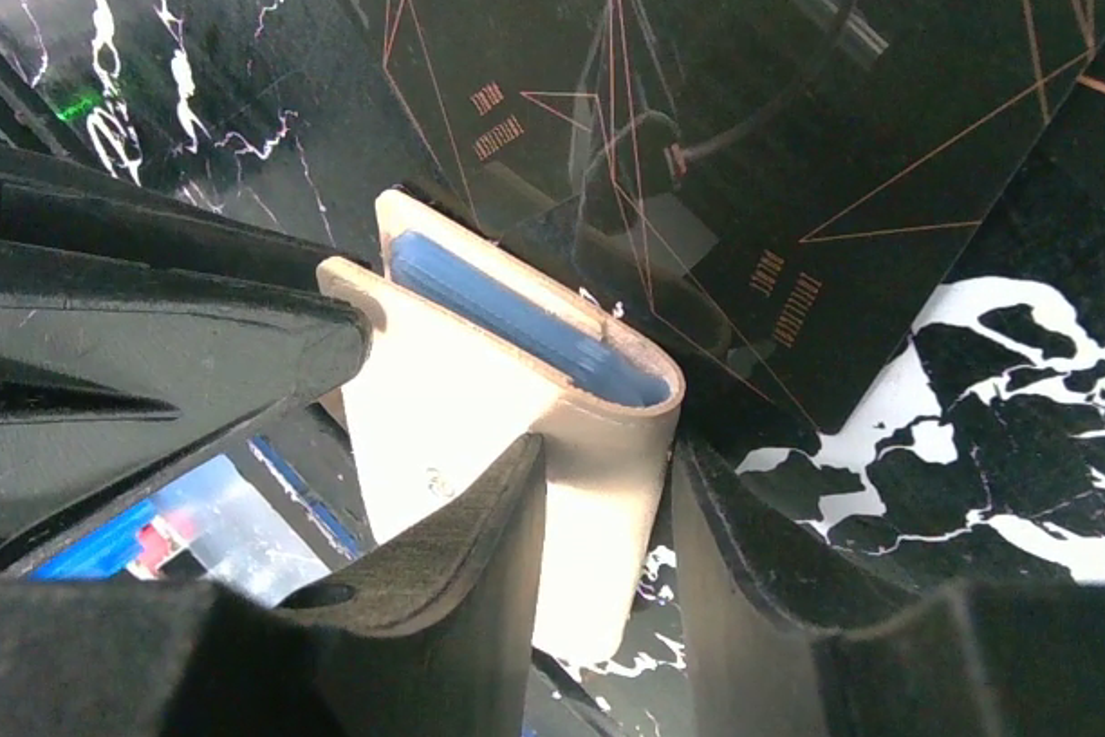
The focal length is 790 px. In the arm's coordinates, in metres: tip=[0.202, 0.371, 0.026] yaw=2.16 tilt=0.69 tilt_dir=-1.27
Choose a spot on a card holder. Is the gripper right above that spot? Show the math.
Card holder: at (501, 362)
Spot straight below the gripper: (607, 444)
Error right in the image ~ -0.018 m
Error up in the image ~ 0.017 m
Image right, in the arm's axes = (cos(yaw), sin(yaw)) = (cos(2.16), sin(2.16)) = (-0.556, 0.831)
Image up, in the arm's axes = (-sin(yaw), cos(yaw)) = (-0.831, -0.556)
Move = error right * image right + error up * image up = -0.018 * (-0.556, 0.831) + 0.017 * (-0.831, -0.556) = (-0.004, -0.024) m
Target = tip + move = (0.202, 0.371) + (-0.004, -0.024) = (0.198, 0.347) m
Distance to move = sqrt((-0.004)**2 + (-0.024)**2) = 0.024 m
Lined up (within 0.02 m)? 0.024 >= 0.02, so no
